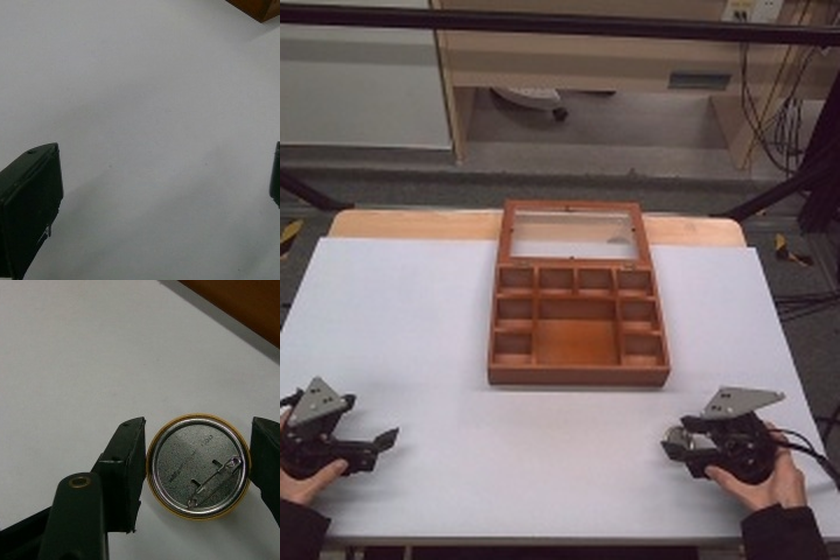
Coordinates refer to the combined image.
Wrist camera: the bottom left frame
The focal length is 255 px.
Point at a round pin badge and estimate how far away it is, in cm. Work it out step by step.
Position in the image: (197, 466)
Opposite edges: (198, 414), (198, 518)
Size in pixels = 518 - 414 = 104 px
Real size ≈ 3.7 cm
Distance = focal length * real size / size in pixels = 255 * 3.7 / 104 = 9.1 cm
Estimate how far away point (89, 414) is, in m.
0.15
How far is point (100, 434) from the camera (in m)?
0.14
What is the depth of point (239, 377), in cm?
15.4
